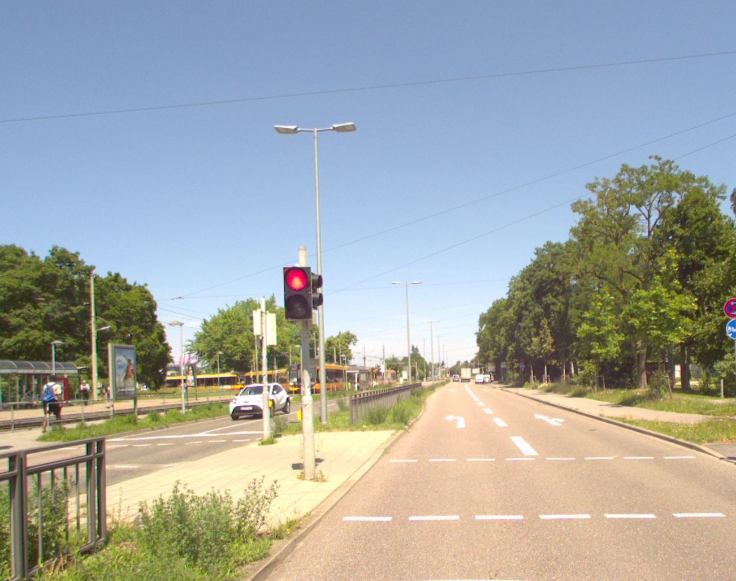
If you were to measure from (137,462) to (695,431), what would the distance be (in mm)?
11581

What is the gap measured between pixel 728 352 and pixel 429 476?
2705 cm

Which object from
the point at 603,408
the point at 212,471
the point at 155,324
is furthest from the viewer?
the point at 155,324

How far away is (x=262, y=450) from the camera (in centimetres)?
1152

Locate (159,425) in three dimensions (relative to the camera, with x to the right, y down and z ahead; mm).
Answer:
(-7538, 5027, 21229)

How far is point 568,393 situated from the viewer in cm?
3356

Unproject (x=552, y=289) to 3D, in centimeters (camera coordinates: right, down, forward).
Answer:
(2000, -12, 5735)

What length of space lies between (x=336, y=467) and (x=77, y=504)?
486 cm

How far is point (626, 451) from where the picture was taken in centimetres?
961

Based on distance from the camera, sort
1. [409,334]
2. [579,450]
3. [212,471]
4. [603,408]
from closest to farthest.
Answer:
[212,471] → [579,450] → [603,408] → [409,334]

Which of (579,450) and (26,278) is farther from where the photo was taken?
(26,278)

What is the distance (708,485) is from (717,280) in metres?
29.7

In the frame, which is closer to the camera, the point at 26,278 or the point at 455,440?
the point at 455,440

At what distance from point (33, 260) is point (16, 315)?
18.1 ft

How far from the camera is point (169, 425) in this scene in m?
22.0

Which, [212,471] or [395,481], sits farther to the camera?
[212,471]

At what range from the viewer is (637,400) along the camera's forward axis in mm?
20473

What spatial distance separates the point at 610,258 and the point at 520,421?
731 inches

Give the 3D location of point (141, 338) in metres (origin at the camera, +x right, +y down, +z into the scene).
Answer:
(-26.07, 6.07, 69.52)

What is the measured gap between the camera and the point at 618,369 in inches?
1530

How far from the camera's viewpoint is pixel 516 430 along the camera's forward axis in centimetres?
1400

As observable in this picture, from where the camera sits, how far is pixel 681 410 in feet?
54.1

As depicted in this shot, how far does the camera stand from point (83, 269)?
61258mm
